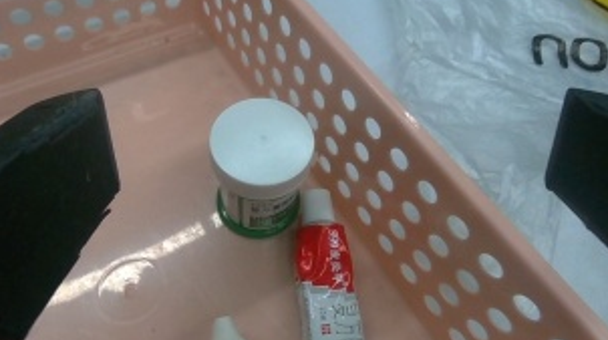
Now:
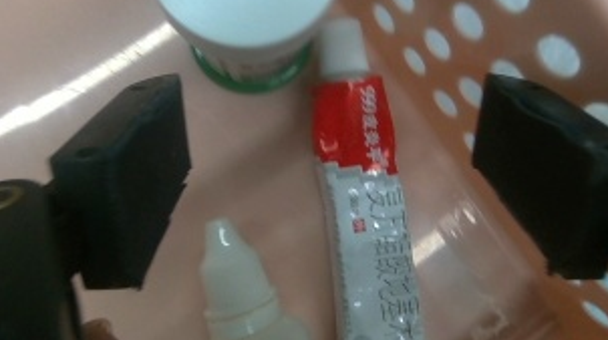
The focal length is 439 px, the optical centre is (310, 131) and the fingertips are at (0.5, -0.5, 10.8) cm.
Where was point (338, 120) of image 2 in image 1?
[313, 251]
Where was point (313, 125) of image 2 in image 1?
[295, 259]
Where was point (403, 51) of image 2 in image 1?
[357, 209]
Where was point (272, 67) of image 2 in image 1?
[271, 212]
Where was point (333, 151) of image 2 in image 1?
[308, 272]
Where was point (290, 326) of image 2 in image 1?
out of view
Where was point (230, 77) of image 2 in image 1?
[242, 224]
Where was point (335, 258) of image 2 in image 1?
out of view
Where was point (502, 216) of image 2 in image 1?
[436, 334]
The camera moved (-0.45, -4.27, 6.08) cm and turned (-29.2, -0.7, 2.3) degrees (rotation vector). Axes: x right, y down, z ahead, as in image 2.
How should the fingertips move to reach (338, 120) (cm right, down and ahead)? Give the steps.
Match in image 1: (313, 251)
Lens distortion: small
Without the rotation = (313, 251) rotated by (29.2, 0.7, -2.3) degrees = (319, 22)
Shift in y = 22 − 120 = -98 px
Pixels from centre = 22 − 131 = -109 px
Depth = (focal length × move down − pixels from centre × move ahead) / shift = (439 × (-4.27) − (-109) × 6.08) / (-98) = (-1874.53 − (-662.72)) / (-98) = -1211.81 / (-98) = 12.4 cm
Right of the camera = (x − centre x) × depth / focal length = (338 − 310) × 12.4 / 439 = 0.8 cm
Down from the camera = (y − centre y) × depth / focal length = (120 − 131) × 12.4 / 439 = -0.3 cm
Offset = (right, down, depth) − fingertips = (0.8, -0.3, 12.4) − (0.5, -0.5, 10.8) = (0.3, 0.2, 1.6) cm
Is that point where the fingertips would close? maybe
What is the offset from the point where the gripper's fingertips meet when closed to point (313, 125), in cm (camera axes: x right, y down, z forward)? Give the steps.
Match in image 1: (295, 259)
Lens distortion: small
Without the rotation = (295, 259) rotated by (29.2, 0.7, -2.3) degrees = (301, 31)
Shift in y = 31 − 125 = -94 px
Pixels from centre = 31 − 131 = -100 px
Depth = (focal length × move down − pixels from centre × move ahead) / shift = (439 × (-4.27) − (-100) × 6.08) / (-94) = (-1874.53 − (-608)) / (-94) = -1266.53 / (-94) = 13.5 cm
Right of the camera = (x − centre x) × depth / focal length = (313 − 310) × 13.5 / 439 = 0.1 cm
Down from the camera = (y − centre y) × depth / focal length = (125 − 131) × 13.5 / 439 = -0.2 cm
Offset = (right, down, depth) − fingertips = (0.1, -0.2, 13.5) − (0.5, -0.5, 10.8) = (-0.4, 0.3, 2.7) cm
Is that point where the fingertips would close? no
